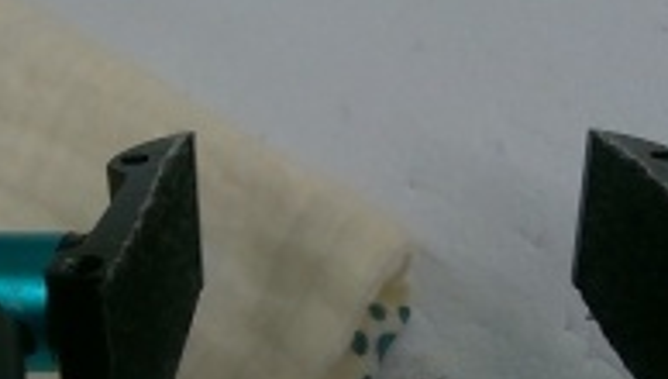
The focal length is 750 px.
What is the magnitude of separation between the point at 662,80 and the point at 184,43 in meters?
0.097

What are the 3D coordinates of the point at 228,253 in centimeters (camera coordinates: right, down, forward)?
(-1.4, 0.8, 10.0)

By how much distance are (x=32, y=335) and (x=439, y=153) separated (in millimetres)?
87

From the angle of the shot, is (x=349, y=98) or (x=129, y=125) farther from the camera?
(x=349, y=98)

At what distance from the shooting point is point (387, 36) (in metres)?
0.156

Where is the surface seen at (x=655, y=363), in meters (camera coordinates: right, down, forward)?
(0.035, 0.019, 0.083)

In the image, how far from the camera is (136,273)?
7.1 cm

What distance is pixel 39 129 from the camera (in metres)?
0.132

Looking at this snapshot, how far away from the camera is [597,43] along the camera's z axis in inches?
5.96

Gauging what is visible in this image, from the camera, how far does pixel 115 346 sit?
6.5 cm

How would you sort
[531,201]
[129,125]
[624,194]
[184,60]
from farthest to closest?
[184,60] → [531,201] → [129,125] → [624,194]

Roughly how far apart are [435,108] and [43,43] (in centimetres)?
7.5

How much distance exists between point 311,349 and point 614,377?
4.8 centimetres

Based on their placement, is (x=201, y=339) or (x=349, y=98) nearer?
(x=201, y=339)

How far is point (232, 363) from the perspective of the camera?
105 mm

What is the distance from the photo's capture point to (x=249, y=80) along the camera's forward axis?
0.498ft

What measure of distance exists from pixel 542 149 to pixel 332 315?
5.8cm

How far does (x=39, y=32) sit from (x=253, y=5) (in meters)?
0.046

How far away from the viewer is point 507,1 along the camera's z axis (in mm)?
158

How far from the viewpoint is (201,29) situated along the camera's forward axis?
160 millimetres

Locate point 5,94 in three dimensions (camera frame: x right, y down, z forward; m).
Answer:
(-0.060, -0.017, 0.135)

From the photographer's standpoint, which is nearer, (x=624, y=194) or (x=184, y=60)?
(x=624, y=194)

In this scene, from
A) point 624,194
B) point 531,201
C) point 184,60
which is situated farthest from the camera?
point 184,60
